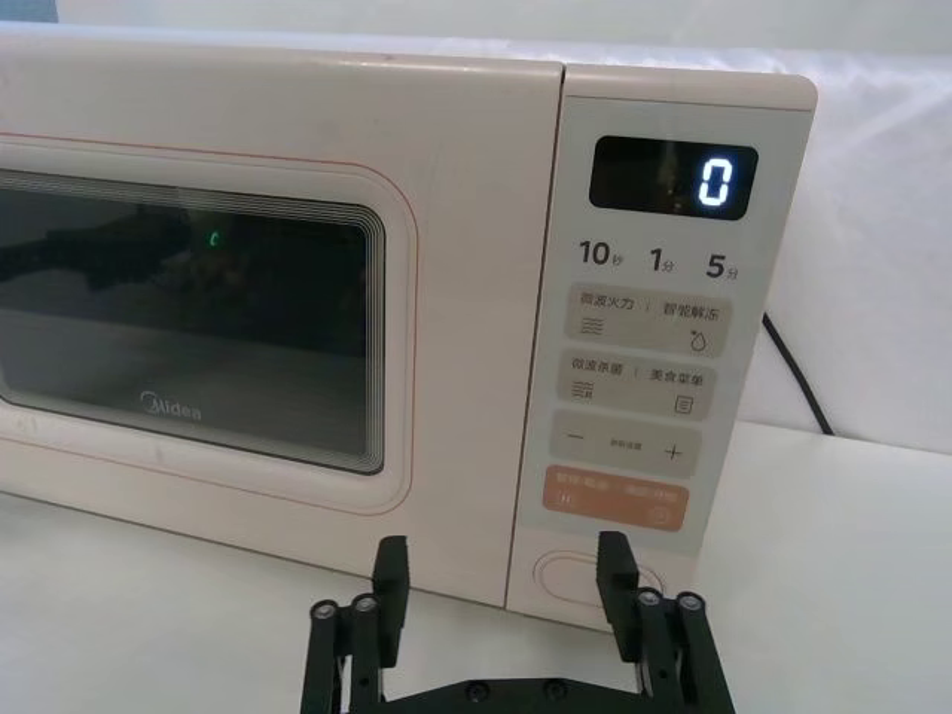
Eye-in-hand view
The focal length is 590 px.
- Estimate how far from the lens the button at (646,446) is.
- The button at (646,446) sits about 23.6 cm away.
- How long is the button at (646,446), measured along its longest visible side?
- Estimated 5.8 cm.
